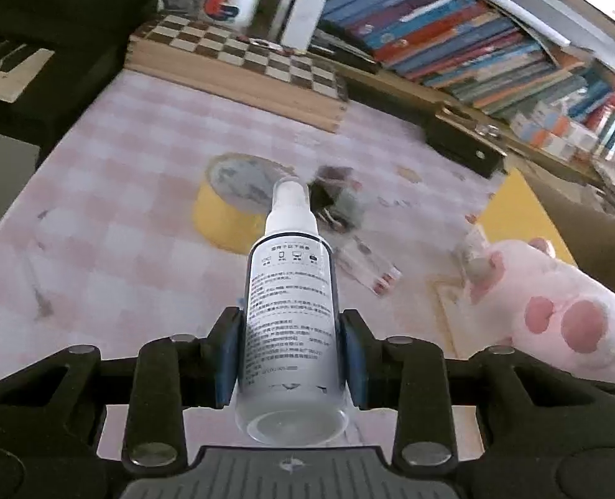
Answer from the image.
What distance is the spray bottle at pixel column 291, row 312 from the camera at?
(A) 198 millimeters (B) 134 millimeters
B
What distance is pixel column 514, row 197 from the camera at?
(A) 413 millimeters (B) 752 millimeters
A
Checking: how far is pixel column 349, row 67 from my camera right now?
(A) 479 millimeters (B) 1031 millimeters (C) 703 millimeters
C
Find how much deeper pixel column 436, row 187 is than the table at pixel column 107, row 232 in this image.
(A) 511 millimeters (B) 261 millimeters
B
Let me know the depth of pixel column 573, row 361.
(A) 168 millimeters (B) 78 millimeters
A
